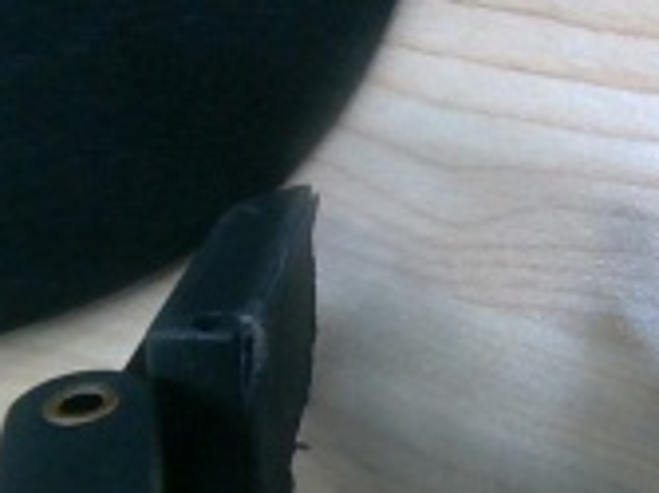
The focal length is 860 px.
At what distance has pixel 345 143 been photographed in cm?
14.9

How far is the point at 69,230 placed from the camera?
14.1 cm

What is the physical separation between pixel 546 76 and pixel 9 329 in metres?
0.100

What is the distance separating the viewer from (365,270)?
5.53 inches

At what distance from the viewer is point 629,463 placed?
4.97 inches

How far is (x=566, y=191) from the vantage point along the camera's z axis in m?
0.143

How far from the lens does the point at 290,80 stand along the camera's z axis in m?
0.149

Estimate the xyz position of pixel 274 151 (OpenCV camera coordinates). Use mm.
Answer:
(-9, -17, 150)

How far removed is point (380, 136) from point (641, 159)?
45mm

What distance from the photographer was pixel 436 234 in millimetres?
142

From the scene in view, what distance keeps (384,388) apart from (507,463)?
0.071 feet

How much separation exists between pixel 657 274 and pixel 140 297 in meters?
0.084

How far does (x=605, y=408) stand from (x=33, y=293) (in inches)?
3.60

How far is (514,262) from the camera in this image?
5.48 inches

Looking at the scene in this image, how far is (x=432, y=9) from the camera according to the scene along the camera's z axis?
15.7cm

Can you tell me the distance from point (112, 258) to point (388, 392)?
0.050 meters

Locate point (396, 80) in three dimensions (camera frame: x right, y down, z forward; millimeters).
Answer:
(12, -30, 153)

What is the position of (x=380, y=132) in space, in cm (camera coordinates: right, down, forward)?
(0.9, -2.0, 15.0)
